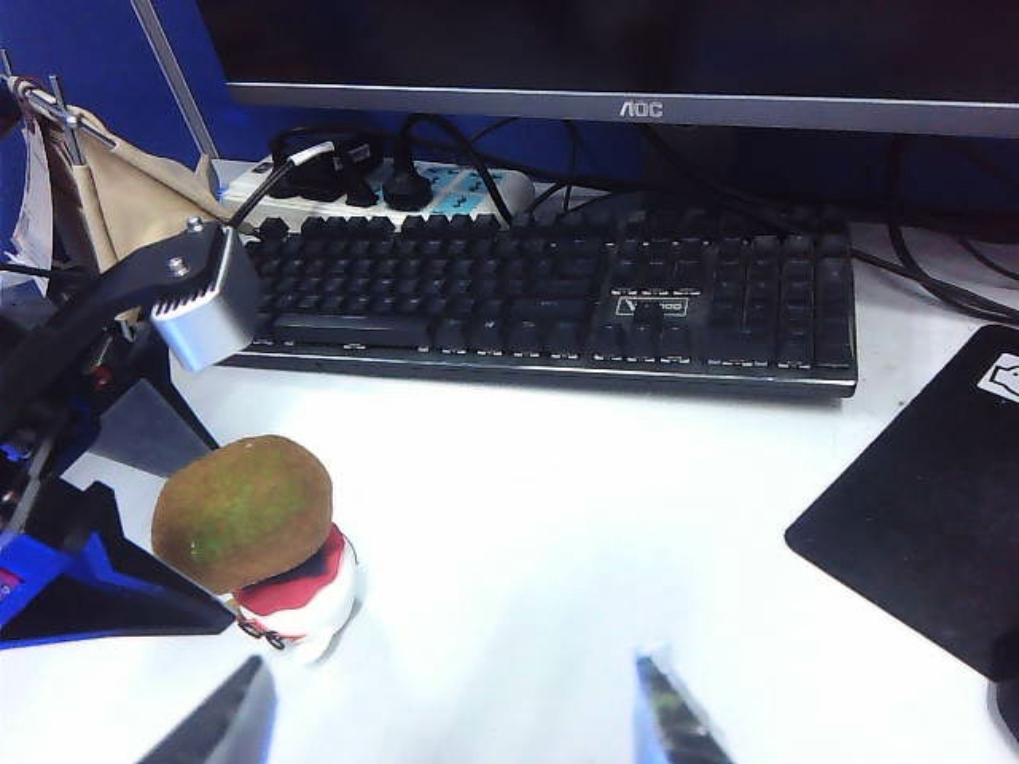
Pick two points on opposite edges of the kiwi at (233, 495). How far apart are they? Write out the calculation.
True size ≈ 5.5 cm
Edge pixels: (214, 450), (268, 576)
Size in pixels = √((268 - 214)² + (576 - 450)²) = 137 px
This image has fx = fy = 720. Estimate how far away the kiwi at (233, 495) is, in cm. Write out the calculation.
Depth = focal length × true size / size in pixels = 720 × 5.5 / 137 = 28.9 cm
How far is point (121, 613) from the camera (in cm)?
25.4
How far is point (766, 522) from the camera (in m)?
0.356
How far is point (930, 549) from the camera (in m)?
0.331
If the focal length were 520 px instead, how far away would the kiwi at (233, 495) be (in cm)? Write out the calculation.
Depth = focal length × true size / size in pixels = 520 × 5.5 / 137 = 20.9 cm
